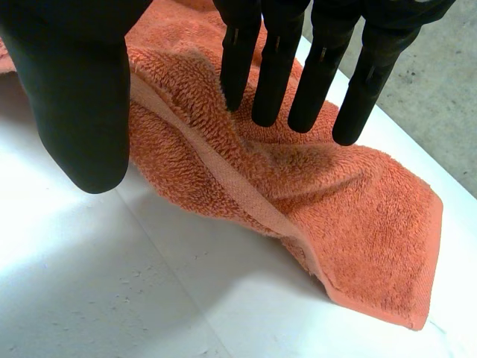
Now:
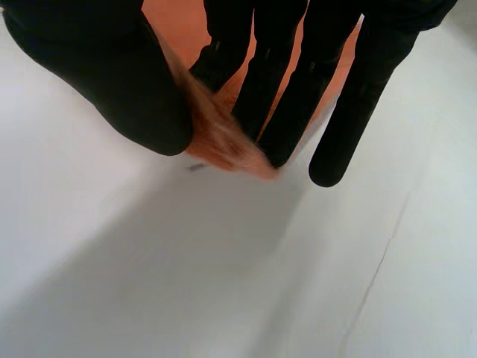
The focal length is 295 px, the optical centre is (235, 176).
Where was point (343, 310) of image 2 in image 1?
out of view
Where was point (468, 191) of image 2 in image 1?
out of view
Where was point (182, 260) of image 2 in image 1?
out of view
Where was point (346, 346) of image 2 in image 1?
out of view
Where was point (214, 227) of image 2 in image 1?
out of view
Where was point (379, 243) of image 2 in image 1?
out of view
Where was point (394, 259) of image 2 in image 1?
out of view
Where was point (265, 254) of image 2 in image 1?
out of view
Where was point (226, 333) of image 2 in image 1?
out of view
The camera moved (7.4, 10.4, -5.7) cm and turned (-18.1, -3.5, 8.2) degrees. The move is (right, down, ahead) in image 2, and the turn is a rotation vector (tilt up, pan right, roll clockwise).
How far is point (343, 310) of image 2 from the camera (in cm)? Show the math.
Same point in image 1: out of view, so can't triangulate
Depth ≈ 22.0 cm
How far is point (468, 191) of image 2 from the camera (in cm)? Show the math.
Same point in image 1: out of view, so can't triangulate
Depth ≈ 29.8 cm
